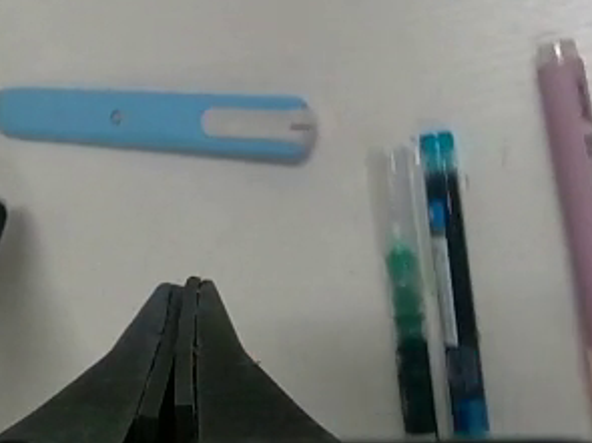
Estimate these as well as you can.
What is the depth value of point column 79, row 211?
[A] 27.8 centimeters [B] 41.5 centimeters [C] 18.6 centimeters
[A]
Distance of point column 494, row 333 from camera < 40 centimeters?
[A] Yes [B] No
[A]
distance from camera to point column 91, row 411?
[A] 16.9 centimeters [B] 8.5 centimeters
[B]
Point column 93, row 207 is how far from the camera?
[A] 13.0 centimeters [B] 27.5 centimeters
[B]
